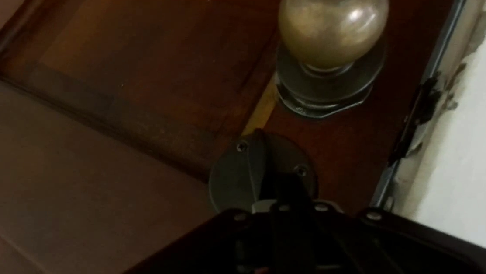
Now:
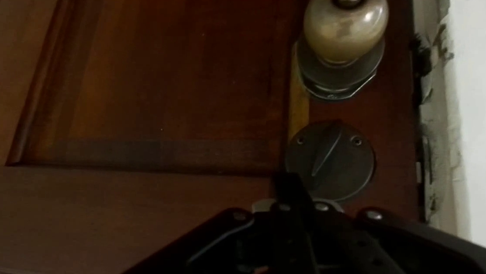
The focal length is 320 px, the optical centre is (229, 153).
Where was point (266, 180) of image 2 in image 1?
[188, 177]
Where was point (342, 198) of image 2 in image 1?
hidden
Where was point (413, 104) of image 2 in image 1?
[392, 153]
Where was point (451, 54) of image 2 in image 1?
[454, 104]
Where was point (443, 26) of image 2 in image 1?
[462, 66]
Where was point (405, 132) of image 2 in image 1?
[365, 183]
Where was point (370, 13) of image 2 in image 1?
[357, 11]
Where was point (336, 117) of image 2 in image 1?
[295, 136]
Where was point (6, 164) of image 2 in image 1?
out of view
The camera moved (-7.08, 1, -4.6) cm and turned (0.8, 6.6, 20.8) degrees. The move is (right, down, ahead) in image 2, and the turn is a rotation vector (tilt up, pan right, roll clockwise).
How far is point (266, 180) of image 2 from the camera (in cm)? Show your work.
Same point in image 1: (188, 177)
Lens distortion: small
Without the rotation = (188, 177) rotated by (-0.8, -6.6, -20.8) degrees = (163, 202)
Parallax in x = 163 - 266 = -103 px
Pixels from centre = 163 - 229 = -66 px
Depth = (focal length × move right - pixels from centre × move ahead) / parallax = (320 × (-7.08) - (-66) × (-4.6)) / (-103) = (-2265.6 - 303.6) / (-103) = -2569.2 / (-103) = 24.9 cm
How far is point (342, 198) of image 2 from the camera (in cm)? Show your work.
Same point in image 1: hidden, so can't triangulate
Depth by eye ≈ 22.1 cm
